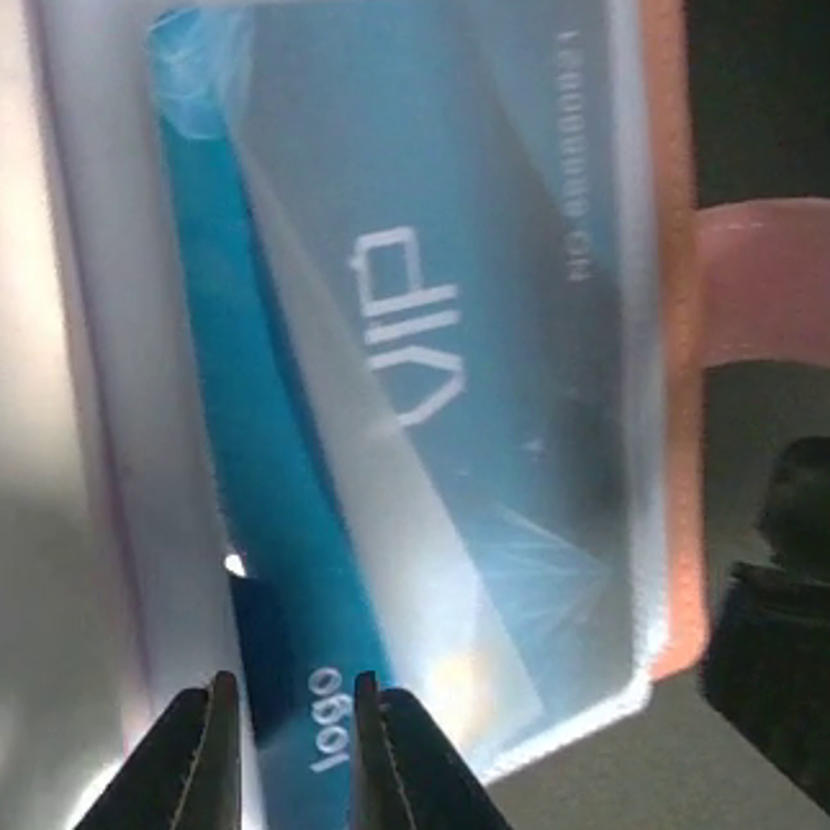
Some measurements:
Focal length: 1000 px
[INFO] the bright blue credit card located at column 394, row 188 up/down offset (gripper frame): up: 4.7 cm
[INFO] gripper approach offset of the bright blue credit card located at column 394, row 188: 2.5 cm
